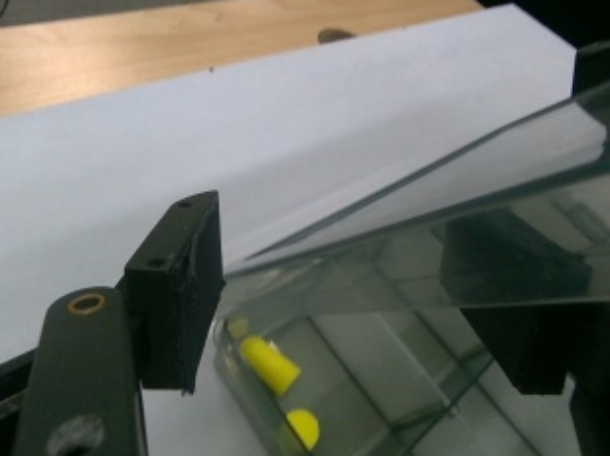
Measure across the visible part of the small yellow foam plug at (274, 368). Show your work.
Physical size: about 2.4 cm
Endpoints: (246, 340), (291, 385)
Apparent size = sqrt((291 - 246)^2 + (385 - 340)^2) = 64 px
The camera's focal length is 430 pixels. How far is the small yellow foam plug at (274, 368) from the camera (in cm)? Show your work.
Distance = focal length * physical size / apparent size = 430 * 2.4 / 64 = 16.1 cm
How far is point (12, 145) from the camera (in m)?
0.20
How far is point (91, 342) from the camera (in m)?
0.06
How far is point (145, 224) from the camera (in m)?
0.20
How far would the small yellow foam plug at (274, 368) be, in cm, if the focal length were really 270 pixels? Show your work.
Distance = focal length * physical size / apparent size = 270 * 2.4 / 64 = 10.1 cm
